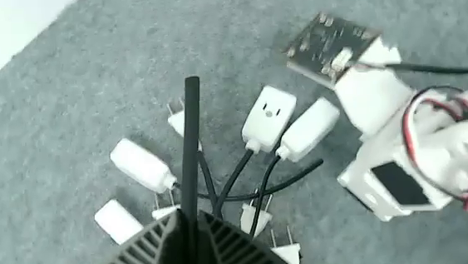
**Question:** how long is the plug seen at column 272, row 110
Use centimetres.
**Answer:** I make the plug seen at column 272, row 110 about 5.6 cm.

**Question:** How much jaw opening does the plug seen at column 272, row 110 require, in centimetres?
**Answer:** Around 3.2 cm across.

